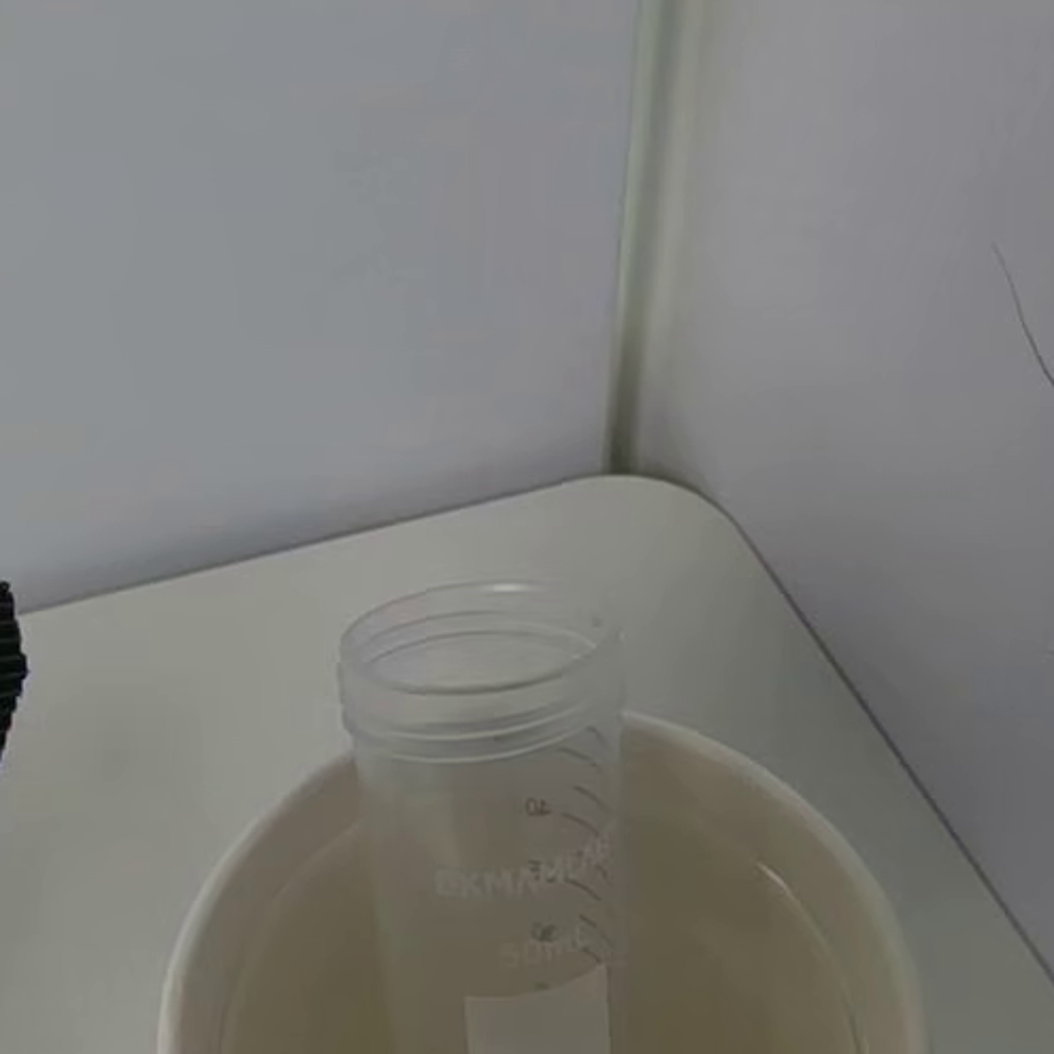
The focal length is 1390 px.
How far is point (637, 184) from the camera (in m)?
0.290
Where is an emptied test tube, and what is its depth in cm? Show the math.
Location: (458, 893)
Edge pixels: (388, 994), (624, 971)
Span in pixels = √((624 - 388)² + (994 - 971)²) = 237 px
Actual span ≈ 2.8 cm
Depth = focal length · actual span / span in pixels = 1390 · 2.8 / 237 = 16.4 cm
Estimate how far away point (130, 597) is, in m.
0.312
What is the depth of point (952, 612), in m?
0.239
